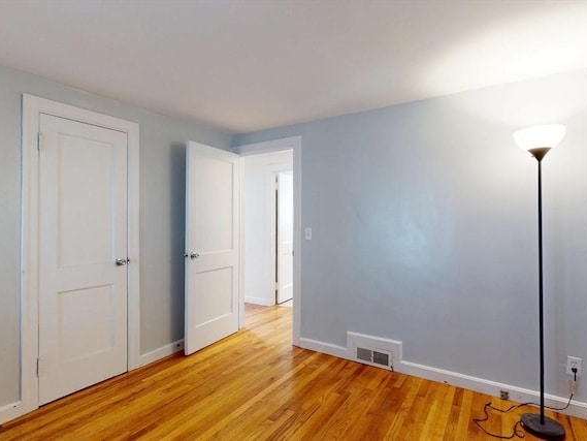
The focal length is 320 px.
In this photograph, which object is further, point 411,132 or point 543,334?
point 411,132

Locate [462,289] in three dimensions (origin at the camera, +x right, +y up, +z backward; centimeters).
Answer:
(129, -53, -240)

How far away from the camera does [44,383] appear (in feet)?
7.14

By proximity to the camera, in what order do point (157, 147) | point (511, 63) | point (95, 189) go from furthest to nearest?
point (157, 147), point (95, 189), point (511, 63)

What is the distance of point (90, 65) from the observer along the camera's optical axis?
2.02m

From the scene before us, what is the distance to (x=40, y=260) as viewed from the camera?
217 cm

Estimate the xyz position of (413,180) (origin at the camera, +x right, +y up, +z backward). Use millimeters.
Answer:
(992, 334, -2610)

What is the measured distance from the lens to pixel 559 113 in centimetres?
210

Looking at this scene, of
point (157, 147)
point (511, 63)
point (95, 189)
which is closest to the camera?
point (511, 63)

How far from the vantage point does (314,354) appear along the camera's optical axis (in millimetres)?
3005

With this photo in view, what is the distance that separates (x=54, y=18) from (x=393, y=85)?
6.70 ft

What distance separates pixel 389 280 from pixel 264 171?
2.77 m

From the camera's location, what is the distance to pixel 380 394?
2.31 metres

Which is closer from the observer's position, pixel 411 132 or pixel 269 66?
pixel 269 66

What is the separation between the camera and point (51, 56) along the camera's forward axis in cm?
190

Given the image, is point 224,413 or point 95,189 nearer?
point 224,413

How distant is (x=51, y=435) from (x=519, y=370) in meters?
3.03

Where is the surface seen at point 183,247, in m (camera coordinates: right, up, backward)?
(-1.12, -0.27, -3.21)

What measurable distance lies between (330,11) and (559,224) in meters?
1.97

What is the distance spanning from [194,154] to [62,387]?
211 centimetres

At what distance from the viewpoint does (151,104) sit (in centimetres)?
271

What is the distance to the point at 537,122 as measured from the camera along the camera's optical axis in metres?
2.17

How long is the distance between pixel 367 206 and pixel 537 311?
4.67 feet
